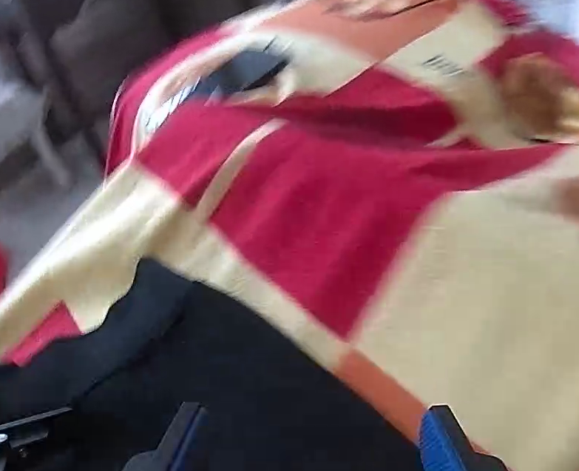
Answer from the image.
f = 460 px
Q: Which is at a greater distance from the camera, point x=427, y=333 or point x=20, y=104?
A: point x=20, y=104
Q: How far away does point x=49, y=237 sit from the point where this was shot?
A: around 1.395m
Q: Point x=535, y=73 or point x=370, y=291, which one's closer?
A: point x=370, y=291
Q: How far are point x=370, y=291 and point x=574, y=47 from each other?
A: around 0.494m
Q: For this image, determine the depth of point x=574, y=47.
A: around 0.451m
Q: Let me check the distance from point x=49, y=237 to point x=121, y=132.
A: around 1.012m
